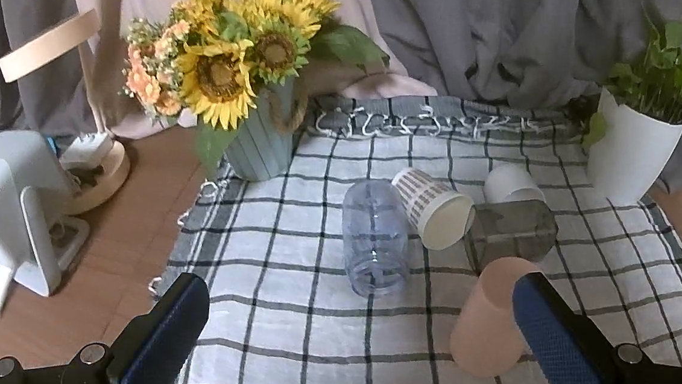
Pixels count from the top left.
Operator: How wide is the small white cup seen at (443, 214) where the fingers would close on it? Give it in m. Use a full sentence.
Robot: A gripper closing on the small white cup seen at (443, 214) needs an opening of about 0.060m.
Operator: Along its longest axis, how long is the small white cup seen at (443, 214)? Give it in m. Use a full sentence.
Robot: End to end, the small white cup seen at (443, 214) spans about 0.098m.
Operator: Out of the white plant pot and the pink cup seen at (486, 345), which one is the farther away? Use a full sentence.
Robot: Depth comparison of the white plant pot and the pink cup seen at (486, 345): the farther is the white plant pot.
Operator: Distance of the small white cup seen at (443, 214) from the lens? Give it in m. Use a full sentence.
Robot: In camera coordinates, the small white cup seen at (443, 214) has a depth of 0.389m.
